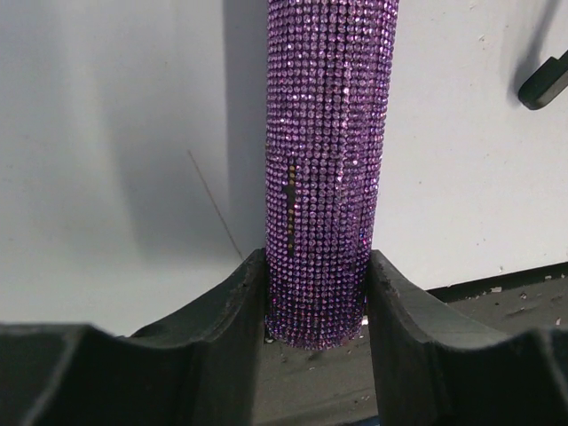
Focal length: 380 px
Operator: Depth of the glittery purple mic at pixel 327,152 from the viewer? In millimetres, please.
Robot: 114 millimetres.
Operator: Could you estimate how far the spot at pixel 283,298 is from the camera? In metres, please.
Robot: 0.130 metres.
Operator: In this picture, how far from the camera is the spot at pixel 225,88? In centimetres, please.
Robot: 13.5 centimetres.
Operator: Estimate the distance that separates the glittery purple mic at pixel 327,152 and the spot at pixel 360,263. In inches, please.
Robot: 1.6 inches.
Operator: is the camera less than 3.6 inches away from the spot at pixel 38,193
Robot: No.
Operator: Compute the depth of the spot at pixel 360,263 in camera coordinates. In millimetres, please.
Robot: 129 millimetres.
